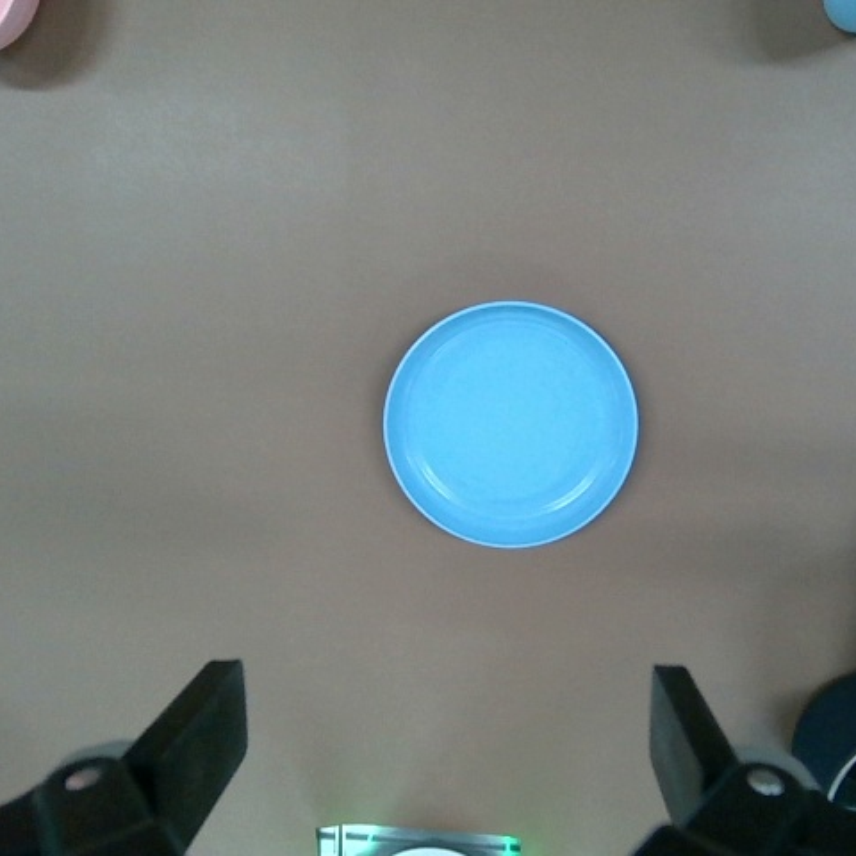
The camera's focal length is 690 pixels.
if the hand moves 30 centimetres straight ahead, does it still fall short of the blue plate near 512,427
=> yep
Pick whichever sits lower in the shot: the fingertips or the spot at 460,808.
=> the spot at 460,808
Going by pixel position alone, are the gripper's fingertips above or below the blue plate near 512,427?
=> below
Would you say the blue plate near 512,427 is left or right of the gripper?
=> right
